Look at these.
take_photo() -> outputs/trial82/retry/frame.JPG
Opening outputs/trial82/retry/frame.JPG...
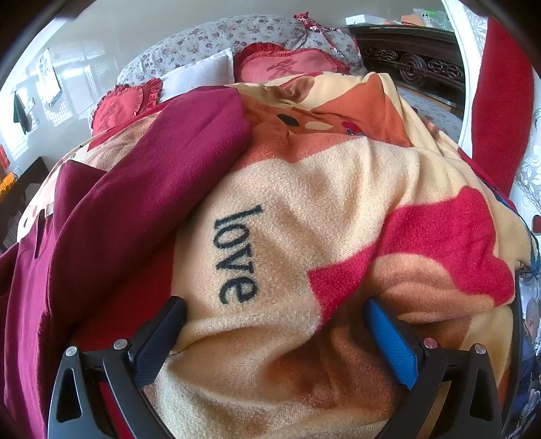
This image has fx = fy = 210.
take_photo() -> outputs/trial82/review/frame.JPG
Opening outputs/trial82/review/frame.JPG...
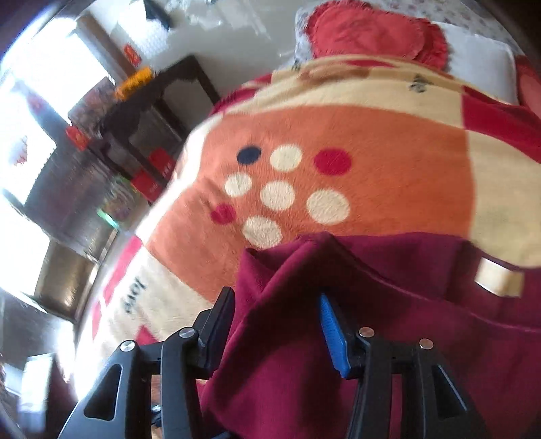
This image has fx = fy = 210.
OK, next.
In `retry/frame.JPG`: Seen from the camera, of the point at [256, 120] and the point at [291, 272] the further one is the point at [256, 120].
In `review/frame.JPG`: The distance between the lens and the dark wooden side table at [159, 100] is 151.0 cm.
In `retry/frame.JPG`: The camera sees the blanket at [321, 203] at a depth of 11.6 cm.
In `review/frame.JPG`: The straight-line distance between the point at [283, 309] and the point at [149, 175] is 139.8 cm.
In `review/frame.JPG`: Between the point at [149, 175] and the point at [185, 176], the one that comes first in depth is the point at [185, 176].
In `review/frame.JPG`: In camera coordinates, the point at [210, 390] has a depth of 10.8 cm.
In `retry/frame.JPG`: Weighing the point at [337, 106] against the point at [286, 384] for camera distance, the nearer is the point at [286, 384].
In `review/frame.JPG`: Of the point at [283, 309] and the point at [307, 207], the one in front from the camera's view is the point at [283, 309].
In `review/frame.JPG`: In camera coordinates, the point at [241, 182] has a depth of 22.3 cm.
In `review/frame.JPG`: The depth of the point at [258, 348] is 11.3 cm.
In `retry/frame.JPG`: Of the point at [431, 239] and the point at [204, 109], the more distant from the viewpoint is the point at [204, 109].
